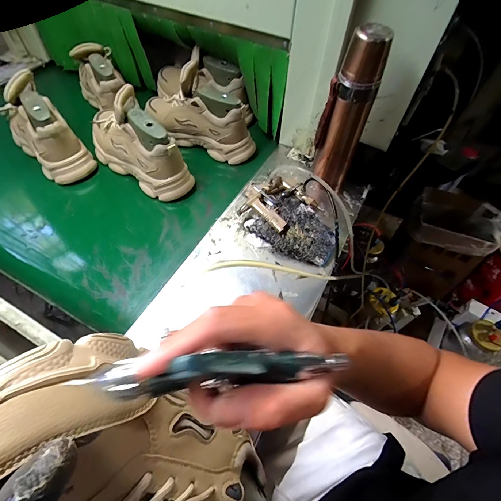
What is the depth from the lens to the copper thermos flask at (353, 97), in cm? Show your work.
Opposite edges: (381, 23), (321, 179)
True size parallel to the image plane ~ 29.8 cm
Apparent size = sqrt((381 - 321)**2 + (179 - 23)**2) = 167 px
Focal length ~ 290 px
Distance from the camera = focal length * true size / apparent size = 290 * 29.8 / 167 = 51.7 cm
